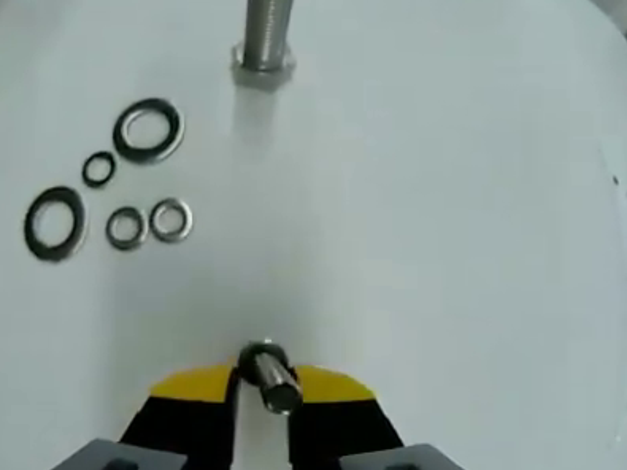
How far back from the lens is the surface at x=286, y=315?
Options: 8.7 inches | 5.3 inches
5.3 inches
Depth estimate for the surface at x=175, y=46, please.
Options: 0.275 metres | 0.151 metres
0.151 metres
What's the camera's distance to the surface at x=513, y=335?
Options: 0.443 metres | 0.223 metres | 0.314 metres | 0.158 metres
0.158 metres
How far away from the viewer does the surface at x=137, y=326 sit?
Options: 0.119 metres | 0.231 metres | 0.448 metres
0.119 metres
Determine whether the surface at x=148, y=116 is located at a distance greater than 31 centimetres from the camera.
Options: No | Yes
No
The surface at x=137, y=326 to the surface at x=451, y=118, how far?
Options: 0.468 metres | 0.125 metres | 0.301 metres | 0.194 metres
0.194 metres
